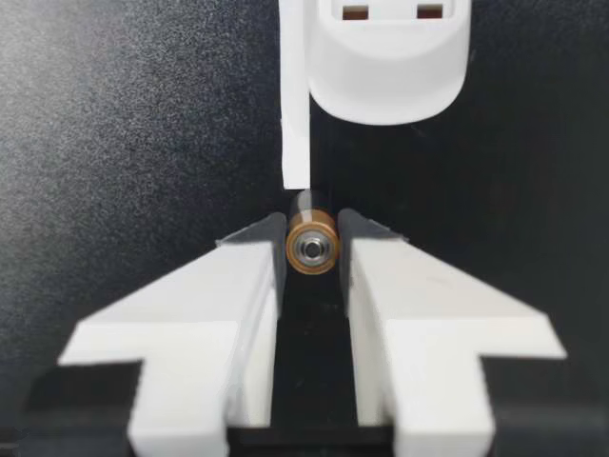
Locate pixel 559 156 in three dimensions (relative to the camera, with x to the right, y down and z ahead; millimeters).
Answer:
(83, -26, 194)

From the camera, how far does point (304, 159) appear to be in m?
0.194

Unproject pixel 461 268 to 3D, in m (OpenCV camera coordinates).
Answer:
(0.053, 0.011, 0.204)

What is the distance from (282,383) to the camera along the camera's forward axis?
8.36 inches

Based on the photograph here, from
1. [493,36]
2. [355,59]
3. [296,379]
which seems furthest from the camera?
[296,379]

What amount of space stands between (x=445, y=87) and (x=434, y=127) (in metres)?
0.021

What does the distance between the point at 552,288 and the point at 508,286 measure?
0.015 meters

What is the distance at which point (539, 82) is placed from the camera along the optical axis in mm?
188

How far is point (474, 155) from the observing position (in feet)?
0.636

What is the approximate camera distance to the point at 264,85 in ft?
0.617

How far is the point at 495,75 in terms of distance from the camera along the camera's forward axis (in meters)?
0.188

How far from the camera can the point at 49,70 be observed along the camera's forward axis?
0.612ft

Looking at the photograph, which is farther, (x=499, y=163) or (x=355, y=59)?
(x=499, y=163)

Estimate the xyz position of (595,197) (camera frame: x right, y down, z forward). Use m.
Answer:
(0.096, -0.013, 0.197)

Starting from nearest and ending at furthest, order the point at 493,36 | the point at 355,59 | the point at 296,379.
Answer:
the point at 355,59 < the point at 493,36 < the point at 296,379

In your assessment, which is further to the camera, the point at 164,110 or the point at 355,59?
the point at 164,110

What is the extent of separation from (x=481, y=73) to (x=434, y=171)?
3.3 cm

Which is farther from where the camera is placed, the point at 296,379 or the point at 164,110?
the point at 296,379

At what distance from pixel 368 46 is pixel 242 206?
0.065m

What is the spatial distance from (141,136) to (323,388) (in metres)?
0.105

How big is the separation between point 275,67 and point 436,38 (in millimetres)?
51

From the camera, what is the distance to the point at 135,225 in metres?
0.198

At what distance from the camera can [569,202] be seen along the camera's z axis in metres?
0.198
